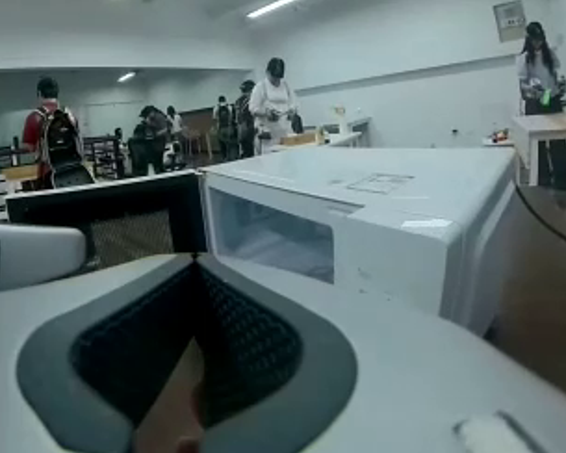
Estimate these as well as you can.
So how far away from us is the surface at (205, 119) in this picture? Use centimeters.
About 498.1cm from the camera.

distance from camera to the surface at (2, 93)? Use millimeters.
Approximately 2576mm.

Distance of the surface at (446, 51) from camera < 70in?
no

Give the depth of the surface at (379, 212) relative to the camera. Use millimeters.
Somewhere near 235mm.

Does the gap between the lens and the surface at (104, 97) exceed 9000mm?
no

